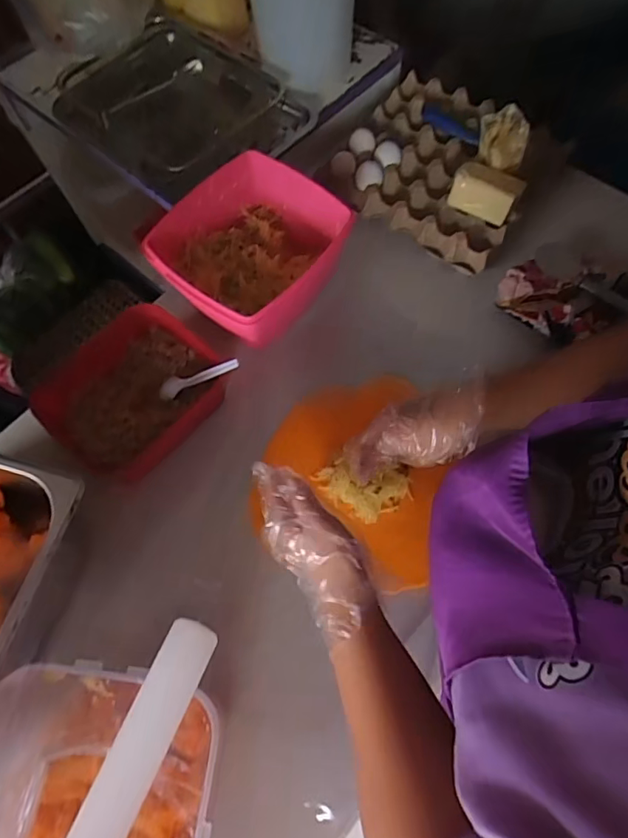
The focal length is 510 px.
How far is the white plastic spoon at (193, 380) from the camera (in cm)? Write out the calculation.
Opposite edges: (160, 394), (236, 358)
Physical size parallel to the image plane ≈ 10.3 cm
Size in the image = √((236 - 160)² + (394 - 358)²) = 84 px
Depth = focal length · physical size / size in the image = 510 · 10.3 / 84 = 62.5 cm
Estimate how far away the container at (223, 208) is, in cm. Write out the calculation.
Opposite edges: (314, 181), (196, 310)
Physical size parallel to the image plane ≈ 22.1 cm
Size in the image = √((314 - 196)² + (310 - 181)²) = 175 px
Depth = focal length · physical size / size in the image = 510 · 22.1 / 175 = 64.4 cm
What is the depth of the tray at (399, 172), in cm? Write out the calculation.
Opposite edges: (339, 150), (503, 240)
Physical size parallel to the image plane ≈ 27.9 cm
Size in the image = √((503 - 339)² + (240 - 150)²) = 187 px
Depth = focal length · physical size / size in the image = 510 · 27.9 / 187 = 76.1 cm
